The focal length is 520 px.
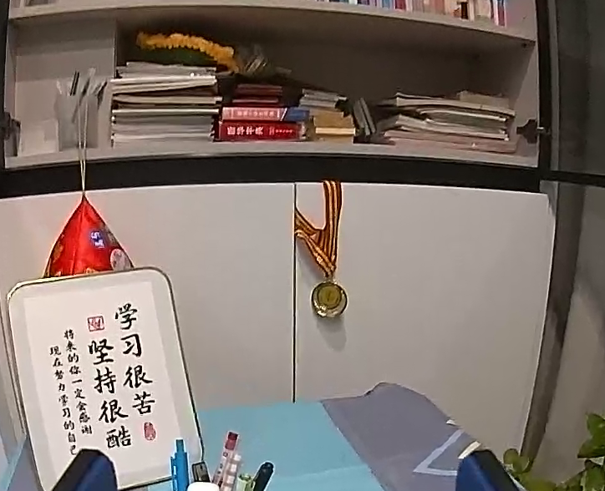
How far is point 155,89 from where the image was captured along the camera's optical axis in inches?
33.31

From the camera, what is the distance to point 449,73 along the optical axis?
1164mm

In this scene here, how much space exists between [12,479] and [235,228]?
52.1cm

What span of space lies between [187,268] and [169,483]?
1.306 feet

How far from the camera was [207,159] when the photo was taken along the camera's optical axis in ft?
2.776

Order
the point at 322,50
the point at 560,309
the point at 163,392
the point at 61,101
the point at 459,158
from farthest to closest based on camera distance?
1. the point at 322,50
2. the point at 560,309
3. the point at 459,158
4. the point at 61,101
5. the point at 163,392

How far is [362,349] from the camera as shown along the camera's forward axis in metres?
0.926

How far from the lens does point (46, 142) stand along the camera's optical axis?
83.8 centimetres

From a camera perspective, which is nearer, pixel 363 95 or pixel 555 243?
pixel 555 243

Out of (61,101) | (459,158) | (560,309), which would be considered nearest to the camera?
(61,101)

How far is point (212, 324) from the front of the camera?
0.861 metres

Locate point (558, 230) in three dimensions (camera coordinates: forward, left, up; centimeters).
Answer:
(97.9, -53.3, 4.7)

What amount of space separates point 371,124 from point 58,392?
81.9cm

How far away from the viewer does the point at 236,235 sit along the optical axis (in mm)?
848

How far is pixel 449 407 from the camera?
986 millimetres

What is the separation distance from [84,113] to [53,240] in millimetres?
224

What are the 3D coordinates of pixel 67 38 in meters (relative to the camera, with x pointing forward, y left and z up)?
(0.820, 0.423, 0.395)

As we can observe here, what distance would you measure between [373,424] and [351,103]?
2.244ft

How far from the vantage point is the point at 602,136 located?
84.9 centimetres

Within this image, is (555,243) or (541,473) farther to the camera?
(541,473)

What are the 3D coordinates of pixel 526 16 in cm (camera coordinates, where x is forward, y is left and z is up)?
(95.4, -47.5, 50.9)

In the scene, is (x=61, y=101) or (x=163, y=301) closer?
(x=163, y=301)

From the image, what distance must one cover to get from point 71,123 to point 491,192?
770 millimetres
